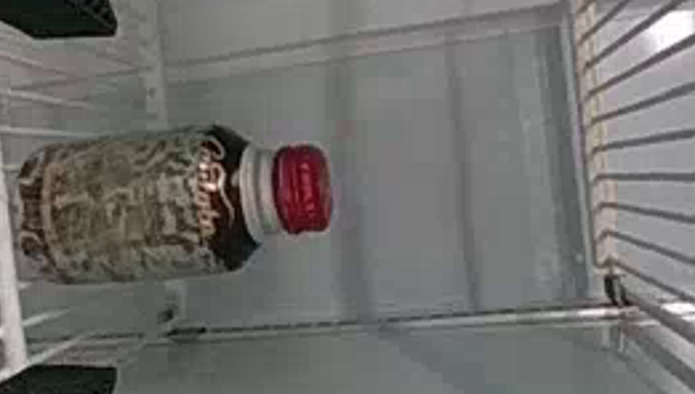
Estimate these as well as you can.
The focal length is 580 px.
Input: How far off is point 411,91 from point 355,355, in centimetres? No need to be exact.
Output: 18cm
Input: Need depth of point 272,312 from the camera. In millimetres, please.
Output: 400mm
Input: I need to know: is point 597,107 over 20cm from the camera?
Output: yes
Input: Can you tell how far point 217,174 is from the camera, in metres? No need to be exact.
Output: 0.22m
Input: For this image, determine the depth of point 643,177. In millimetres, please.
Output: 281mm
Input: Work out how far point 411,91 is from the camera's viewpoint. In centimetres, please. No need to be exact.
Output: 39cm
